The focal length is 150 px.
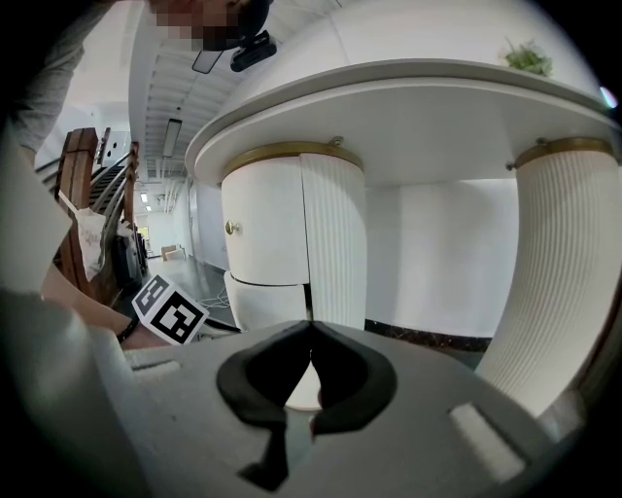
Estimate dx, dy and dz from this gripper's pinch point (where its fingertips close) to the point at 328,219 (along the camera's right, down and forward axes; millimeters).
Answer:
(38, -110, 160)

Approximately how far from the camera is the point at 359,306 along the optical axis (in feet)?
1.15

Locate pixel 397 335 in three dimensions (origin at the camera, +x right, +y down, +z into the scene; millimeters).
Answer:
(435, 436, 632)

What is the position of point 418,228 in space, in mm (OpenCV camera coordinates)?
(438, -91, 527)

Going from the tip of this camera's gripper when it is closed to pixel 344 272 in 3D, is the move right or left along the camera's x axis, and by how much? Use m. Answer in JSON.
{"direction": "right", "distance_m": 0.075}

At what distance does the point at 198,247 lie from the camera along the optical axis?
2.69 meters

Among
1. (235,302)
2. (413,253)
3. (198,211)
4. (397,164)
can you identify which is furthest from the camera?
(198,211)

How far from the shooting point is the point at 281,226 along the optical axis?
250 mm

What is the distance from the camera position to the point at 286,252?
0.26 m

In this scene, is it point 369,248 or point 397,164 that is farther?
point 369,248

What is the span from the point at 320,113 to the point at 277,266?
0.25 m

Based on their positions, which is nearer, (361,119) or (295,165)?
(361,119)

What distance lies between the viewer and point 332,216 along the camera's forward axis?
269 millimetres

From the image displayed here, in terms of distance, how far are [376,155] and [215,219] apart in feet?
7.03

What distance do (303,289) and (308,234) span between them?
0.335ft

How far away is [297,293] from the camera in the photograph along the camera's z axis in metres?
0.27

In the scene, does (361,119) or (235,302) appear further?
(235,302)

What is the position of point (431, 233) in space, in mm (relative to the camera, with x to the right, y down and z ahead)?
(486, -66, 498)

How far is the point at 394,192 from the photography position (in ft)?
1.84

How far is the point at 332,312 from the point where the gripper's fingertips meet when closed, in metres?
0.22

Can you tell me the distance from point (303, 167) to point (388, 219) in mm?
503

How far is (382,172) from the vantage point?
0.40 meters

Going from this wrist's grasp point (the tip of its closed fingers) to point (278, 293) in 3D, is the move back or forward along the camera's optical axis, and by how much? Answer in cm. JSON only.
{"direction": "forward", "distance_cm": 15.8}

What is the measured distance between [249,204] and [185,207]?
4.79 meters

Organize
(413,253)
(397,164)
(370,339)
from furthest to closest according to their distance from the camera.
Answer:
(413,253) > (397,164) > (370,339)

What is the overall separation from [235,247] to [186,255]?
213.75 inches

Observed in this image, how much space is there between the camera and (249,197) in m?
0.25
